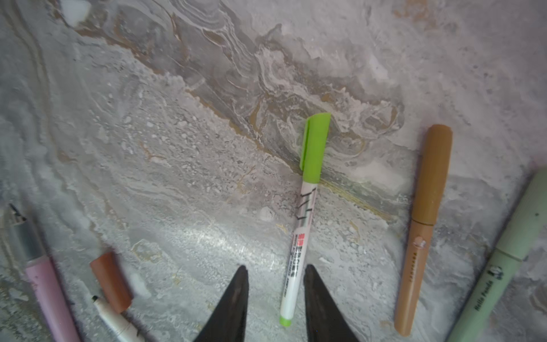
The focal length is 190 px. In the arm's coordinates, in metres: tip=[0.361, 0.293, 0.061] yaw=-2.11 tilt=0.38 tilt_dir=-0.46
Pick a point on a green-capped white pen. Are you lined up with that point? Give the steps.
Green-capped white pen: pixel (303, 225)
Where the gripper would land: (276, 237)
Error right in the image: about 0.019 m
Error up in the image: about 0.009 m
Image right, in the arm's axes = (cos(yaw), sin(yaw)) = (cos(-2.11), sin(-2.11)) = (-0.513, -0.858)
Image up, in the arm's axes = (-sin(yaw), cos(yaw)) = (0.858, -0.513)
Move = error right * image right + error up * image up = 0.019 * (-0.513, -0.858) + 0.009 * (0.858, -0.513) = (-0.002, -0.021) m
New position = tip + move = (0.361, 0.293) + (-0.002, -0.021) = (0.359, 0.272) m
Length of the move = sqrt((-0.002)^2 + (-0.021)^2) = 0.021 m
Lined up (within 0.02 m)? 0.021 >= 0.02, so no
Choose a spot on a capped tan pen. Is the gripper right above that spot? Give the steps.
Capped tan pen: pixel (422, 231)
Where the gripper would land: (276, 237)
Error right in the image: about 0.095 m
Error up in the image: about 0.010 m
Image right, in the arm's axes = (cos(yaw), sin(yaw)) = (cos(-2.11), sin(-2.11)) = (-0.513, -0.858)
Image up, in the arm's axes = (-sin(yaw), cos(yaw)) = (0.858, -0.513)
Move = error right * image right + error up * image up = 0.095 * (-0.513, -0.858) + 0.010 * (0.858, -0.513) = (-0.040, -0.087) m
New position = tip + move = (0.361, 0.293) + (-0.040, -0.087) = (0.321, 0.206) m
Length of the move = sqrt((-0.040)^2 + (-0.087)^2) = 0.096 m
Lined up (within 0.02 m)? 0.096 >= 0.02, so no
